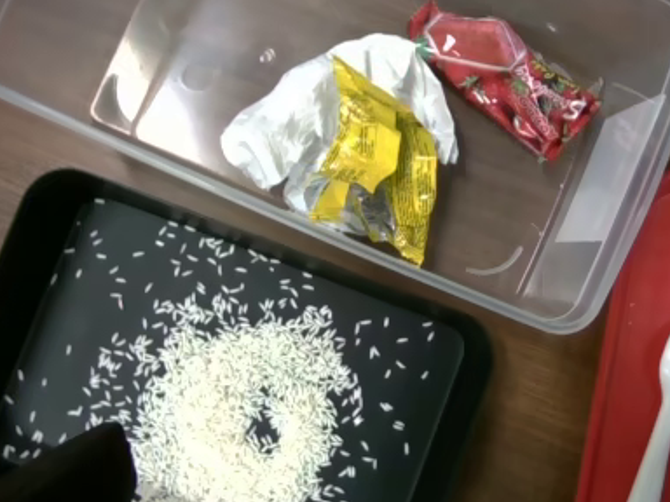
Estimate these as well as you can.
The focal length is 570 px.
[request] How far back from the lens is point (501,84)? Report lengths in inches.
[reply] 12.9 in
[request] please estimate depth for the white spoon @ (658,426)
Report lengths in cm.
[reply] 32.6 cm
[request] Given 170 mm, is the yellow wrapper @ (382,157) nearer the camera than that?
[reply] no
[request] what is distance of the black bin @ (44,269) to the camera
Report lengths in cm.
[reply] 35.3 cm
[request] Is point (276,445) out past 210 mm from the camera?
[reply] yes
